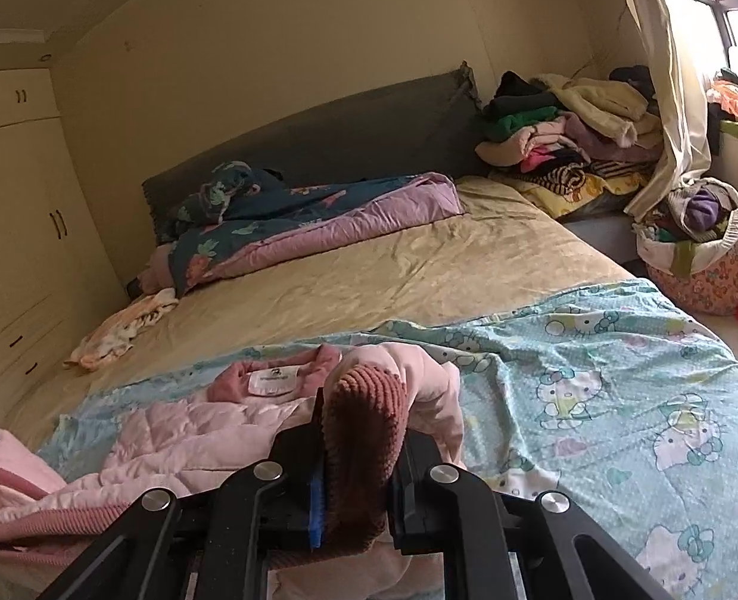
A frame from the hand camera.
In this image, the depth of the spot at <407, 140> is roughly 1.89 meters.
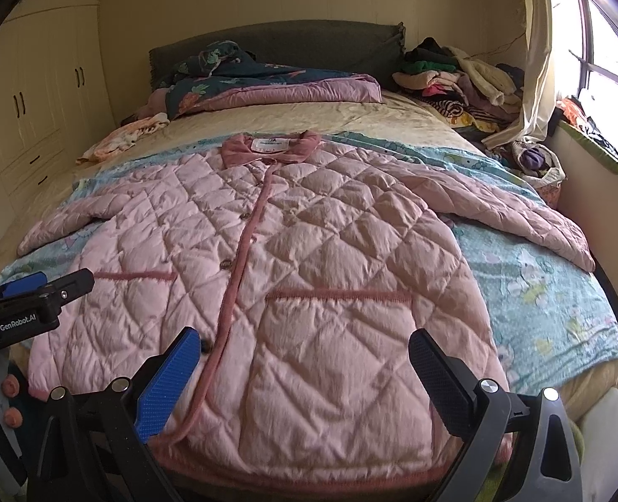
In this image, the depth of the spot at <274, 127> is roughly 0.82 meters.
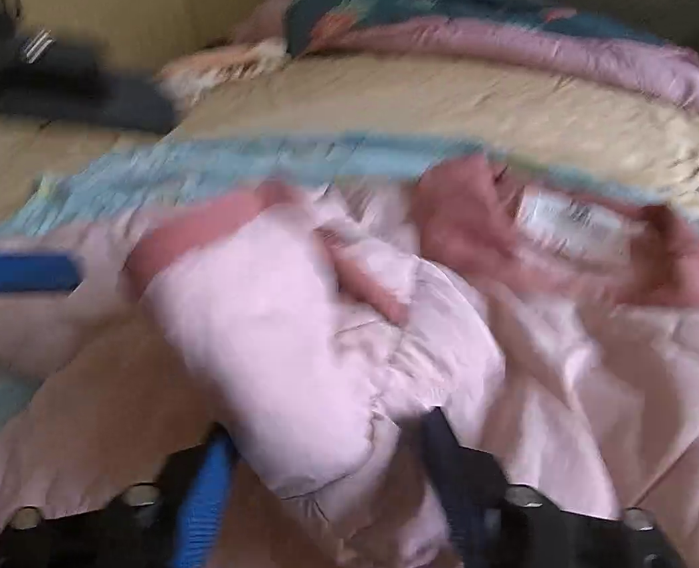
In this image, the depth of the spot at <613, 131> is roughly 0.53 meters.
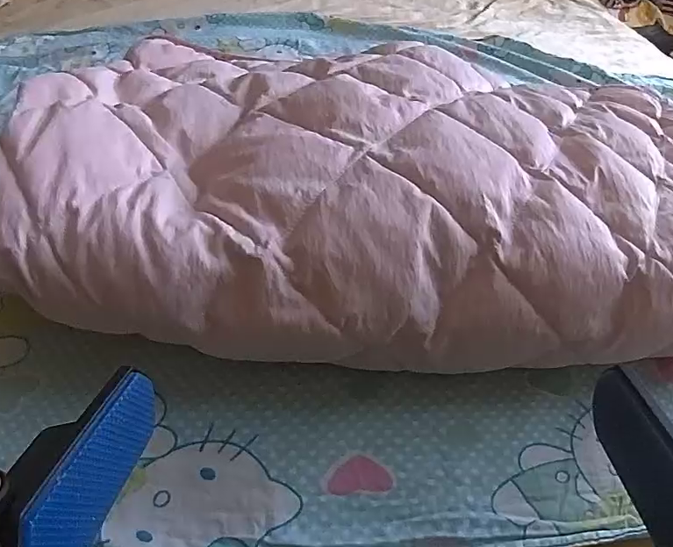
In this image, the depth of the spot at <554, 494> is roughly 0.25 meters.
